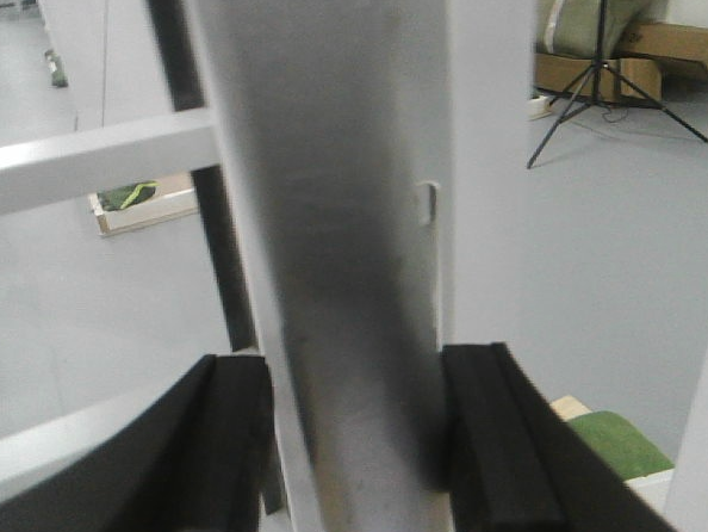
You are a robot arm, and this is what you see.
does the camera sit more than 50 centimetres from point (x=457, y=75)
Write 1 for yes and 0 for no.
0
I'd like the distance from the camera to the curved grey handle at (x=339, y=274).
9.2 centimetres
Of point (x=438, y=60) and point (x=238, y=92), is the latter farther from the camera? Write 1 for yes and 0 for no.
0
